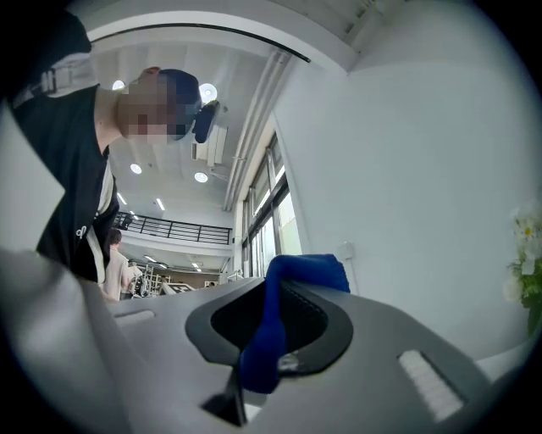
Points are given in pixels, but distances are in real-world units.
| point x=246, y=112 → point x=204, y=164 length | 8.0 feet. |
| point x=334, y=236 depth (from camera) | 2.4 feet. |
| nearer item, the cloth seen at x=275, y=318 vs point x=246, y=112 | The cloth seen at x=275, y=318. |
| point x=246, y=136 camera depth | 10.5 feet. |
| point x=230, y=146 camera range | 13.0 feet. |
